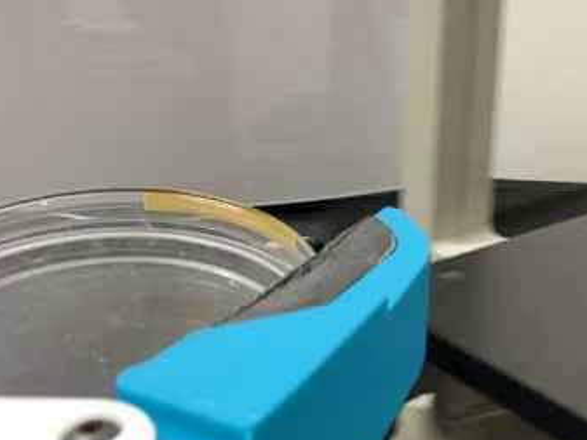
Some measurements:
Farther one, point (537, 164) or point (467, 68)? point (537, 164)
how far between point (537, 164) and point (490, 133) 31.9 inches
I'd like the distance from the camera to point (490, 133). 14.3 inches
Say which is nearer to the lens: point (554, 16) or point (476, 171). point (476, 171)
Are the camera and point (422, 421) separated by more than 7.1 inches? yes
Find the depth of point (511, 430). 12.9 inches
